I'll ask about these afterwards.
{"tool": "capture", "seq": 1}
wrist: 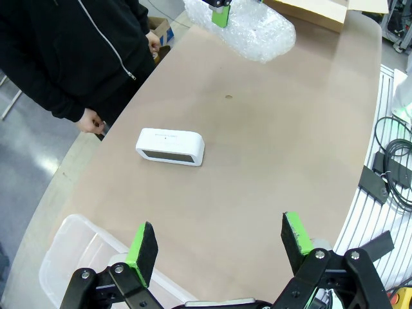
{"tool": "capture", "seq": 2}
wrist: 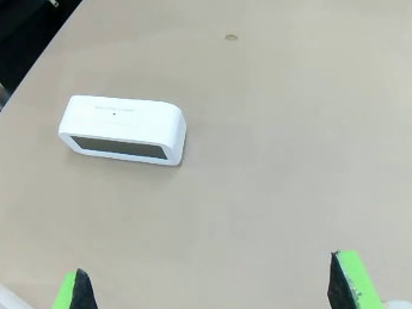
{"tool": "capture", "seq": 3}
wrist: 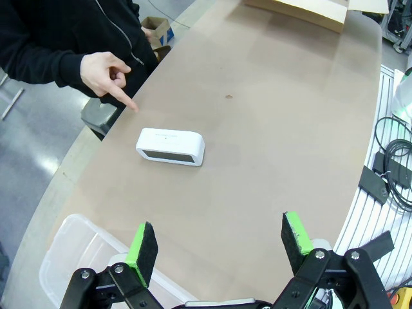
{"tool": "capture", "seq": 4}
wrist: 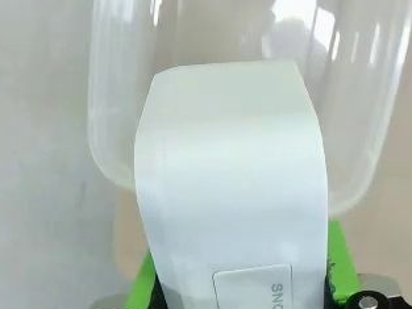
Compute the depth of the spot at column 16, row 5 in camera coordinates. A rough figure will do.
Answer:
126 centimetres
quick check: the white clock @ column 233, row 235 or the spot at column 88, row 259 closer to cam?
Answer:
The white clock @ column 233, row 235
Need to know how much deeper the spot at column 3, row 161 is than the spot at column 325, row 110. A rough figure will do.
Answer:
99 centimetres
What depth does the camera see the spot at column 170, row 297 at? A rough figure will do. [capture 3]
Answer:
41 centimetres
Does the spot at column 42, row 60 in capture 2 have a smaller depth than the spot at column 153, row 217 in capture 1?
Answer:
No
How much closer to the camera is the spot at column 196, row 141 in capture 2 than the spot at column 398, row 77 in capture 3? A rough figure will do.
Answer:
12 centimetres
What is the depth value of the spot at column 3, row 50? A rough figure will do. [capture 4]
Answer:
130 centimetres
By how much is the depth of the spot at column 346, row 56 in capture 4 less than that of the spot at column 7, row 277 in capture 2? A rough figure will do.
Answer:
7 centimetres
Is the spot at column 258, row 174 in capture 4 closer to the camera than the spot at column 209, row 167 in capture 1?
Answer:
Yes
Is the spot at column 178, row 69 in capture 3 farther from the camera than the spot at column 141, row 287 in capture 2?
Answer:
Yes
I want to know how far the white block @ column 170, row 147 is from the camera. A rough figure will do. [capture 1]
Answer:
45 centimetres
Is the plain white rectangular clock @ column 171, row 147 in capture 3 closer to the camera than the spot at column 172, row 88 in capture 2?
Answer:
Yes
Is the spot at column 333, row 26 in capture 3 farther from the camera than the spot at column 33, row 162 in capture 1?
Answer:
No
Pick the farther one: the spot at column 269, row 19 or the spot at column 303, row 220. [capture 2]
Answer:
The spot at column 269, row 19
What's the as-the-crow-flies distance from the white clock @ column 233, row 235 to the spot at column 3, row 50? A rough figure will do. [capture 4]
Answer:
137 centimetres
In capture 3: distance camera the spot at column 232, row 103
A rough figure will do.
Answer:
54 centimetres
